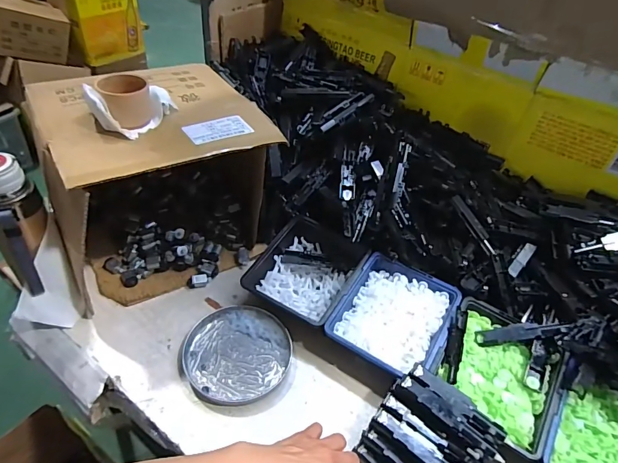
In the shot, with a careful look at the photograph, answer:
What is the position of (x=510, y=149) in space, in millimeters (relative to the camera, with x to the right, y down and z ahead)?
(347, -142, 682)

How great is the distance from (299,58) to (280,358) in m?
0.55

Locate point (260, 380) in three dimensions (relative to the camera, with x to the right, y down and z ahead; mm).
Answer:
(-66, 203, 541)

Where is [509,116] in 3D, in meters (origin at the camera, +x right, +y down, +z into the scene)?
(0.334, -0.192, 0.660)

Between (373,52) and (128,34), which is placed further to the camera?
(128,34)

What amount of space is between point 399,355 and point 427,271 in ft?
0.46

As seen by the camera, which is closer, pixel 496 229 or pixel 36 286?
pixel 36 286

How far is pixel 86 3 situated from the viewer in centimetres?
173.2

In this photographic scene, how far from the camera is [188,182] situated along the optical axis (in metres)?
0.77

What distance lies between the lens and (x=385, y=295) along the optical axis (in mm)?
600

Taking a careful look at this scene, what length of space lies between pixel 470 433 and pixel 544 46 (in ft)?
1.77

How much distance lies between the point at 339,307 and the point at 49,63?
187.6 centimetres

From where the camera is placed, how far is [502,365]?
52.9 cm

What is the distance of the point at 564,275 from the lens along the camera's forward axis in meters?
0.56

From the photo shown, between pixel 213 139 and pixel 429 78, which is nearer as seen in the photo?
pixel 213 139

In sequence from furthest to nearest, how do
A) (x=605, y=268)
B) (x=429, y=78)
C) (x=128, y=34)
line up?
(x=128, y=34) > (x=429, y=78) > (x=605, y=268)

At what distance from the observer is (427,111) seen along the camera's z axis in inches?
29.11

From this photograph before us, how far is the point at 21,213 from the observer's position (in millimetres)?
497

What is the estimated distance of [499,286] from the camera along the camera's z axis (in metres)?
0.58

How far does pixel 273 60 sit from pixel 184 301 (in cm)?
47.0

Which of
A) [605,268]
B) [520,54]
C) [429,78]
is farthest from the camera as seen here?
[429,78]

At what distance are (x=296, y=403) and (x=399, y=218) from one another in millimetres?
310

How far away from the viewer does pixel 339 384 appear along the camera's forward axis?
546mm
